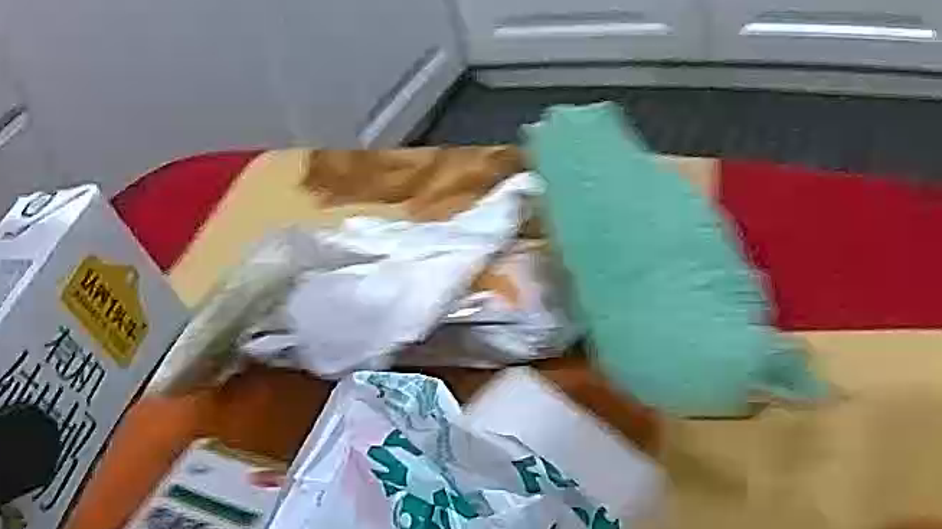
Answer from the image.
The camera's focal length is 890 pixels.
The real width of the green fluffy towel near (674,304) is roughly 54 mm.
